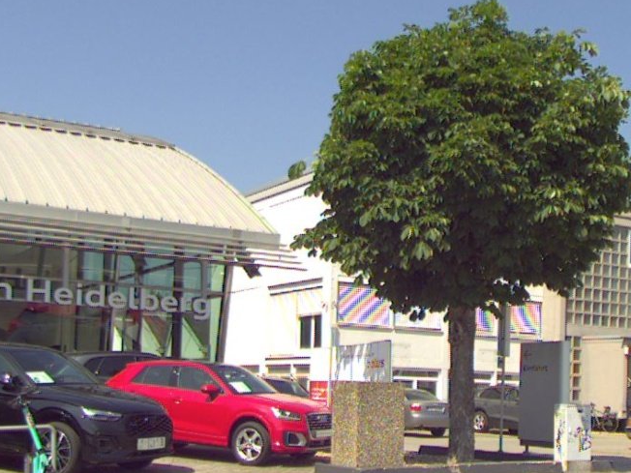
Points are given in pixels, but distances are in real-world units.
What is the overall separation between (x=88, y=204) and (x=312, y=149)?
6853 millimetres

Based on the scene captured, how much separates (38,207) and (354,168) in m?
7.92

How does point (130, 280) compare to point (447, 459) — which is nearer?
point (447, 459)

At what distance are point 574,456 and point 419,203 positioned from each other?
183 inches

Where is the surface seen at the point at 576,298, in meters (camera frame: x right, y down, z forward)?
(10.55, 2.42, 38.55)

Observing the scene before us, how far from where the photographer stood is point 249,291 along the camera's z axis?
38721mm

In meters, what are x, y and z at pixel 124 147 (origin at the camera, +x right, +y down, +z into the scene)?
(-4.84, -2.11, 24.54)

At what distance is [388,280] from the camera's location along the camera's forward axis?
51.4ft

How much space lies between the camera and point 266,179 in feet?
126

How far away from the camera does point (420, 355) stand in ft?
116

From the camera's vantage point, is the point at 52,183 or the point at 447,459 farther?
the point at 52,183

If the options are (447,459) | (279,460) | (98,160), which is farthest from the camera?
(98,160)

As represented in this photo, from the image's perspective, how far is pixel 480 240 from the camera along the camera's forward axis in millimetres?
13957

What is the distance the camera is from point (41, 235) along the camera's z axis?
17.5 metres

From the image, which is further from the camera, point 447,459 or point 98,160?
point 98,160

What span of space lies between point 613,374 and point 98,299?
24219mm

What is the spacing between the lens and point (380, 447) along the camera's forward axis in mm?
12988

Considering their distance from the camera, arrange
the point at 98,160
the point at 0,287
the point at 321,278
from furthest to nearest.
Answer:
the point at 321,278
the point at 98,160
the point at 0,287

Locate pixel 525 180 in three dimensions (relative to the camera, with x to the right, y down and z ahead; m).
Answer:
(2.96, -0.74, 13.58)

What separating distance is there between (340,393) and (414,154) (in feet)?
11.1

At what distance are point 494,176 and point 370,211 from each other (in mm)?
1778

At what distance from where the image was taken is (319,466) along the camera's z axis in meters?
13.3

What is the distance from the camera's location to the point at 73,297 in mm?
18190
